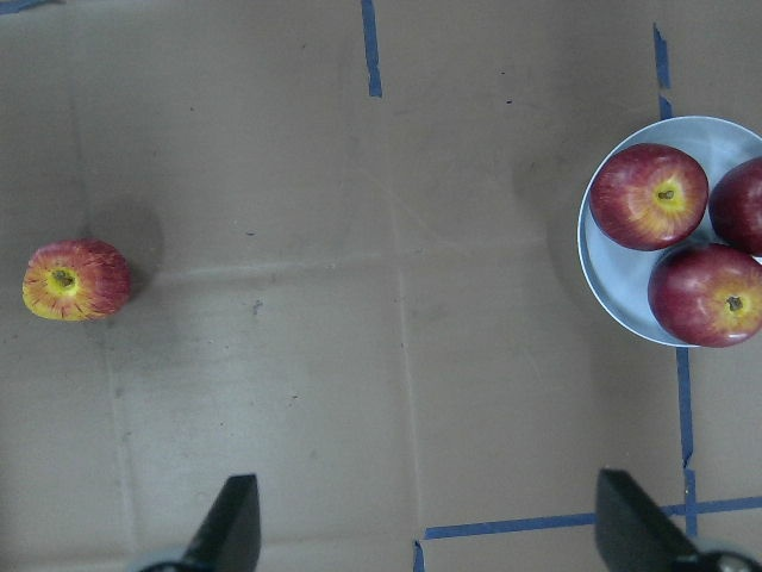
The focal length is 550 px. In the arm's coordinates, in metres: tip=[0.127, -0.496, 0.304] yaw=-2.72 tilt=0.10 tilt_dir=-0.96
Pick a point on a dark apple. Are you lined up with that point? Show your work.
Dark apple: at (705, 286)
Spot straight below the gripper: (406, 356)
Gap right in the picture ≈ 0.209 m
Gap up in the picture ≈ 0.056 m
Picture right, in the arm's axes = (cos(yaw), sin(yaw)) = (cos(-2.72), sin(-2.72)) = (-0.912, -0.409)
Picture up, in the arm's axes = (-sin(yaw), cos(yaw)) = (0.409, -0.912)
Move = gap right × picture right + gap up × picture up = 0.209 × (-0.912, -0.409) + 0.056 × (0.409, -0.912) = (-0.168, -0.137) m
New position = tip + move = (0.127, -0.496) + (-0.168, -0.137) = (-0.041, -0.633) m
Distance to move = √((-0.168)² + (-0.137)²) = 0.217 m
Lined up (within 0.02 m)? 0.217 ≥ 0.02, so no
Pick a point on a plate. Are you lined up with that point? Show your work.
Plate: at (617, 271)
Spot straight below the gripper: (406, 356)
Gap right in the picture ≈ 0.170 m
Gap up in the picture ≈ 0.068 m
Picture right, in the arm's axes = (cos(yaw), sin(yaw)) = (cos(-2.72), sin(-2.72)) = (-0.912, -0.409)
Picture up, in the arm's axes = (-sin(yaw), cos(yaw)) = (0.409, -0.912)
Move = gap right × picture right + gap up × picture up = 0.170 × (-0.912, -0.409) + 0.068 × (0.409, -0.912) = (-0.127, -0.132) m
New position = tip + move = (0.127, -0.496) + (-0.127, -0.132) = (0.000, -0.628) m
Distance to move = √((-0.127)² + (-0.132)²) = 0.183 m
Lined up (within 0.02 m)? 0.183 ≥ 0.02, so no
